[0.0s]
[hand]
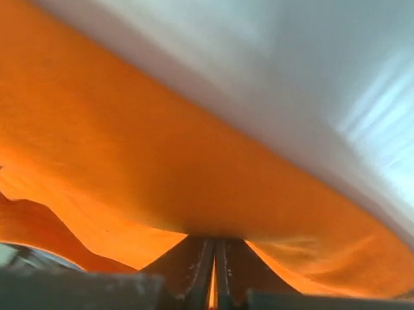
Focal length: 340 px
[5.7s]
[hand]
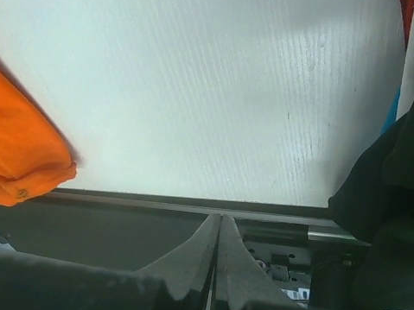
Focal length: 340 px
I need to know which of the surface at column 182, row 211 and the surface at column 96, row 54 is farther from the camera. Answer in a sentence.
In terms of distance to the camera, between the surface at column 182, row 211 and the surface at column 96, row 54 the larger belongs to the surface at column 182, row 211.
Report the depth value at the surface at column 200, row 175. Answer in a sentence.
The depth of the surface at column 200, row 175 is 0.307 meters.
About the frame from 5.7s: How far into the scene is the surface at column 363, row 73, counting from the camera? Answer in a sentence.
The distance from the camera to the surface at column 363, row 73 comes out to 0.219 meters.
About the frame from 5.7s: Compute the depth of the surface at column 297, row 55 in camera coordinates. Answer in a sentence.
The distance between the lens and the surface at column 297, row 55 is 0.220 meters.
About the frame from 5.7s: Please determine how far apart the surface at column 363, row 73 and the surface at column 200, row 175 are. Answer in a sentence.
The surface at column 363, row 73 and the surface at column 200, row 175 sit about 0.158 meters from each other.
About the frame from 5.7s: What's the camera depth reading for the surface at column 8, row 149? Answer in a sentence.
The surface at column 8, row 149 has a depth from the camera of 0.325 meters.
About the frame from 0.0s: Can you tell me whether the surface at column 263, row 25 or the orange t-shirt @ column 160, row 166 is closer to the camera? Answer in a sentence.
In the depth comparison of the surface at column 263, row 25 and the orange t-shirt @ column 160, row 166, the closer one is the surface at column 263, row 25.
